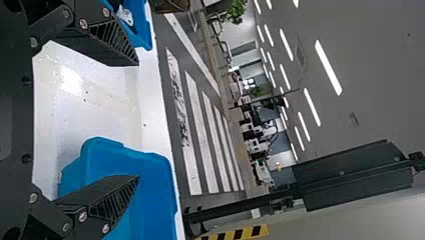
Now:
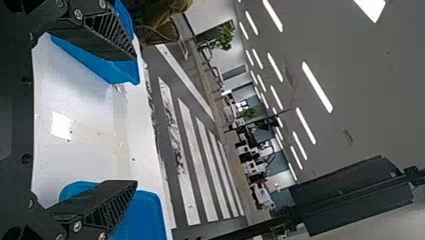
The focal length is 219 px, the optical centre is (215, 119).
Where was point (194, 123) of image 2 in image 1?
[200, 97]
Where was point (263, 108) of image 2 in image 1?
[270, 87]
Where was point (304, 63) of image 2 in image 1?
[317, 42]
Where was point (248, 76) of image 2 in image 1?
[257, 53]
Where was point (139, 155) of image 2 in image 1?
[150, 121]
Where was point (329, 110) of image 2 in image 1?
[338, 92]
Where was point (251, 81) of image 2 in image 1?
[260, 58]
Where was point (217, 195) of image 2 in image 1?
[219, 169]
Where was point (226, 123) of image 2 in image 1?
[231, 100]
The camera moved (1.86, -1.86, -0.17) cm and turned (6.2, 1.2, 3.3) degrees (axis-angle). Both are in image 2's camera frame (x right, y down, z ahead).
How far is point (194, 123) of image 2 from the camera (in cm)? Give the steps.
In image 1: (200, 97)
Lens distortion: small
Corrected for the turn = (200, 97) rotated by (-6.2, -1.2, -3.3) degrees = (195, 122)
Shift in x = 195 − 194 = 1 px, too small to triangulate
Depth by eye ≈ 459.0 cm
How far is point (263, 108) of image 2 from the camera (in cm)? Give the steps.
In image 1: (270, 87)
Lens distortion: small
Corrected for the turn = (270, 87) rotated by (-6.2, -1.2, -3.3) degrees = (263, 108)
Shift in x = 263 − 263 = 0 px, too small to triangulate
Depth by eye ≈ 762.3 cm
